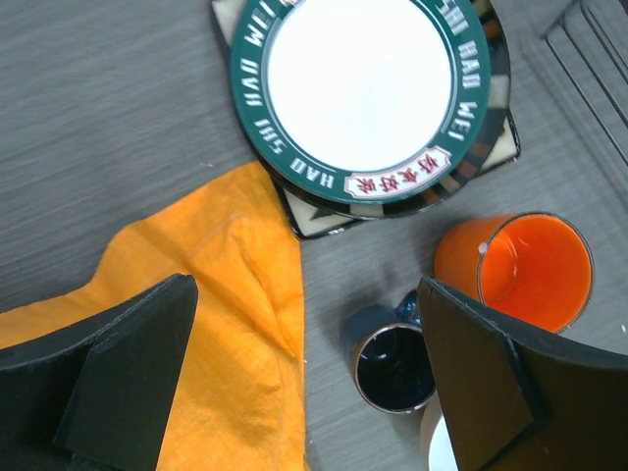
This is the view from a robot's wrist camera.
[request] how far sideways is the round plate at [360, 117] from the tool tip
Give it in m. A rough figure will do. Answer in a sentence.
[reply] In the left-right direction, the round plate at [360, 117] is displaced from the claw by 0.04 meters right.
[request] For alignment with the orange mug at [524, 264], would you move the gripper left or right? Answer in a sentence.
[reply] To reach the orange mug at [524, 264], the hand has to go right.
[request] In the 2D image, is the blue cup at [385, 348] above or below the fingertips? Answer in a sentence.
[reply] In the 2D image, the blue cup at [385, 348] is below the fingertips.
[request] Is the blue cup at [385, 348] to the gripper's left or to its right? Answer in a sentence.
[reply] To reach the blue cup at [385, 348], the hand has to go right.
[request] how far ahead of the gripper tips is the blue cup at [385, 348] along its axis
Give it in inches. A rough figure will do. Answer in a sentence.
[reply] Depth-wise, along the approach, the blue cup at [385, 348] lies in front of the fingers by 2 inches.
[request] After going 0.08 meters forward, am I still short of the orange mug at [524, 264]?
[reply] yep
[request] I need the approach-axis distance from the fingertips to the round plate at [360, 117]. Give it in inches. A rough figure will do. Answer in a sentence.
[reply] The gripper's remaining advance to be level with the round plate at [360, 117] is 7 inches.
